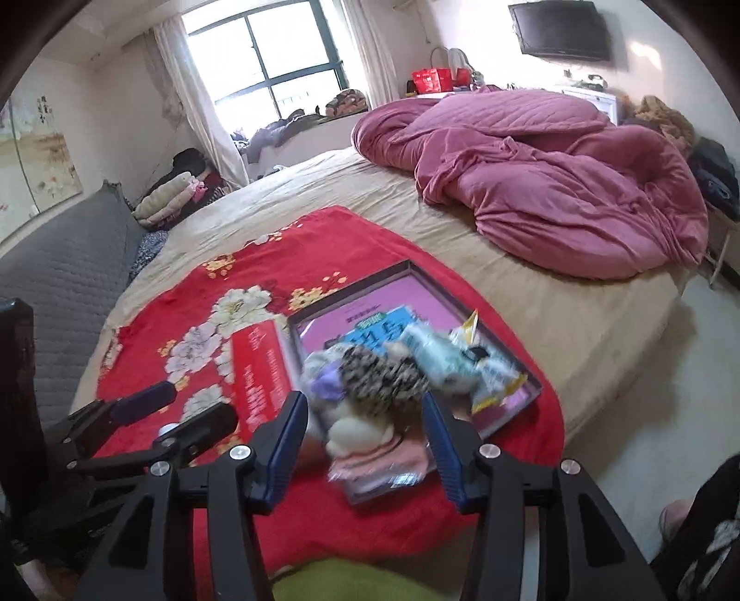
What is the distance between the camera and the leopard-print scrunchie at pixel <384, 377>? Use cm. Approximately 25.2 centimeters
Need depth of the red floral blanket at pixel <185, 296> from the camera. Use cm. Approximately 65.9 centimeters
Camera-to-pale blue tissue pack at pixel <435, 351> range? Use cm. Approximately 24.7 centimeters
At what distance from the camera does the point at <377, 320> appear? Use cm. Approximately 42.2 centimeters
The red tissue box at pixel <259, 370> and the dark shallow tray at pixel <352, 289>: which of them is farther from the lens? The dark shallow tray
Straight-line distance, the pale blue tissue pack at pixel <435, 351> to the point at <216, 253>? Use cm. Approximately 86.9 centimeters
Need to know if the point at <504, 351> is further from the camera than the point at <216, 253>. No
